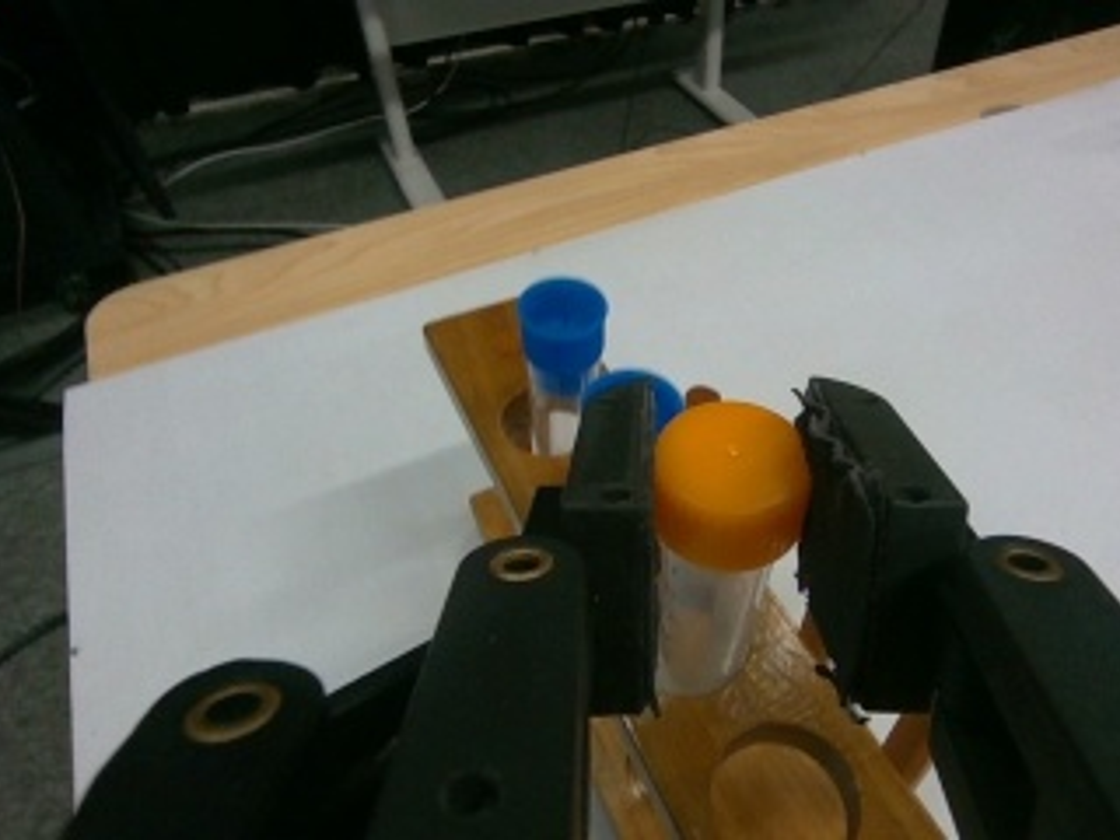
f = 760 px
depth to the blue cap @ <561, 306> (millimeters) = 142
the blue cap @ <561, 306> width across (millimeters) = 15
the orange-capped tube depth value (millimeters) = 94
